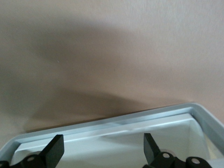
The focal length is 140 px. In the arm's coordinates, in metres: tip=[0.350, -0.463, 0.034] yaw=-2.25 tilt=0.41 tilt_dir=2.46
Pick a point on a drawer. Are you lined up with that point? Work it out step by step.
Drawer: pixel (105, 123)
Spot straight below the gripper: (105, 120)
Offset right in the image: about 0.000 m
Offset up in the image: about -0.003 m
Image right, in the arm's axes = (cos(yaw), sin(yaw)) = (cos(-2.25), sin(-2.25)) = (-0.628, -0.778)
Image up, in the arm's axes = (-sin(yaw), cos(yaw)) = (0.778, -0.628)
Move = offset right * image right + offset up * image up = 0.000 * (-0.628, -0.778) + (-0.003) * (0.778, -0.628) = (-0.002, 0.002) m
New position = tip + move = (0.350, -0.463) + (-0.002, 0.002) = (0.348, -0.461) m
Distance to move = sqrt((-0.002)^2 + 0.002^2) = 0.003 m
Lined up (within 0.02 m)? 0.003 < 0.02, so yes
